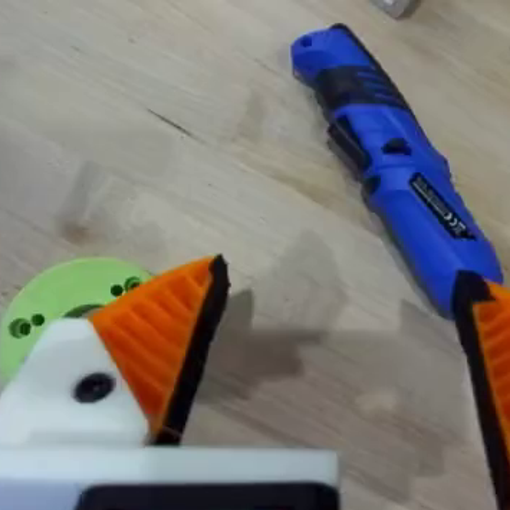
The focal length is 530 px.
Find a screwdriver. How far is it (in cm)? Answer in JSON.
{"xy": [395, 164], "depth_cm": 30.3}
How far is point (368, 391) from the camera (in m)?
0.315
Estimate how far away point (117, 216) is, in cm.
30.3
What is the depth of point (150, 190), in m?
0.310
